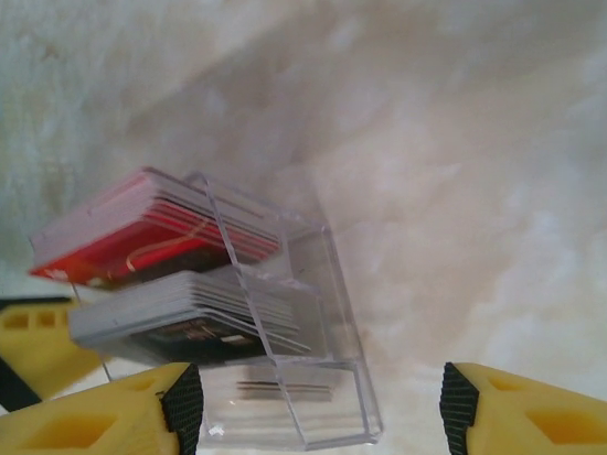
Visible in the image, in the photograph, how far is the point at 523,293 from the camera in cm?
14.8

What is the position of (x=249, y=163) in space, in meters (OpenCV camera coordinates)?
(-0.027, -0.032, 0.217)

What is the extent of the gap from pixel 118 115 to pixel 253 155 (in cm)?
11.9

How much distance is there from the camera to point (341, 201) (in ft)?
0.62

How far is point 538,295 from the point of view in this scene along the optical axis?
0.476ft

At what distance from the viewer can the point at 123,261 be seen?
172 millimetres

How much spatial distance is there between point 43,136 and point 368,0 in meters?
0.28

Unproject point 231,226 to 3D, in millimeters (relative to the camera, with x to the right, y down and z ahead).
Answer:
(-27, 0, 162)

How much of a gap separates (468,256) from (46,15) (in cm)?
34.7

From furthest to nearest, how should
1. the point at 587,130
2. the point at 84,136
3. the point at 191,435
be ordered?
the point at 84,136 → the point at 587,130 → the point at 191,435

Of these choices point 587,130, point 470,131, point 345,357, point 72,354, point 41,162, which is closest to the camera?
point 587,130

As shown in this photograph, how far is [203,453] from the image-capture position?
247mm

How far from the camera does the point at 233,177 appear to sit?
0.736 feet

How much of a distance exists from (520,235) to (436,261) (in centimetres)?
3.2

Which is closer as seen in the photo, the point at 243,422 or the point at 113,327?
the point at 113,327

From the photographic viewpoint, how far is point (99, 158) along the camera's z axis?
29.3 cm

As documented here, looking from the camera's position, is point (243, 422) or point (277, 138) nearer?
point (277, 138)

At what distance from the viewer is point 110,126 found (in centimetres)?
28.5

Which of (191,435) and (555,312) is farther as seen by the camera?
(555,312)

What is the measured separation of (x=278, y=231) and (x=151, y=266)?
55mm

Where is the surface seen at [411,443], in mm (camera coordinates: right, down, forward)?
(44, 88, 174)

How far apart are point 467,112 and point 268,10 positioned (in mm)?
110

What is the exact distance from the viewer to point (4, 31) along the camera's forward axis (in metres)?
0.37
